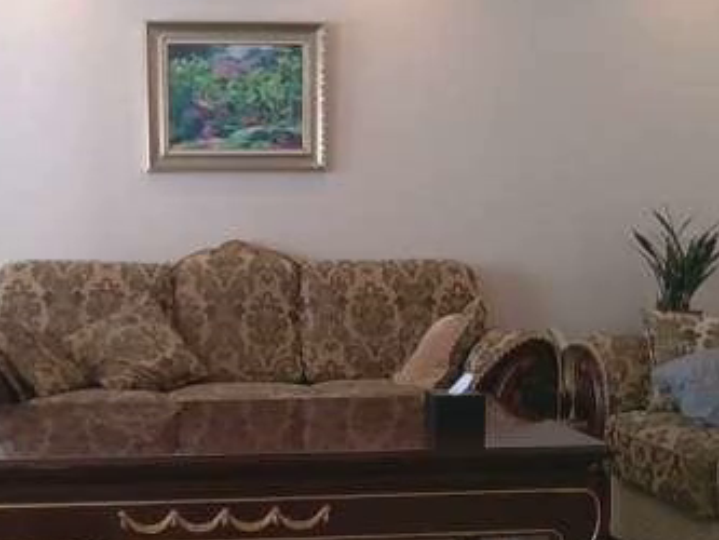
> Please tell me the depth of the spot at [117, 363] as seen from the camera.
10.3 feet
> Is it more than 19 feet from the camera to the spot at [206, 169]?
No
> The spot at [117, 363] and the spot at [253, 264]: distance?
2.5 feet
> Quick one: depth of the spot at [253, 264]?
11.8 feet
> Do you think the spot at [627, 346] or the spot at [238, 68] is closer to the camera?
The spot at [627, 346]
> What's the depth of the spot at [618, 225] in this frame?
13.5 feet
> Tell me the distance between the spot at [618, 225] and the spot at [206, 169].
6.3 feet
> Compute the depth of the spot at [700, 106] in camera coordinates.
13.7 feet
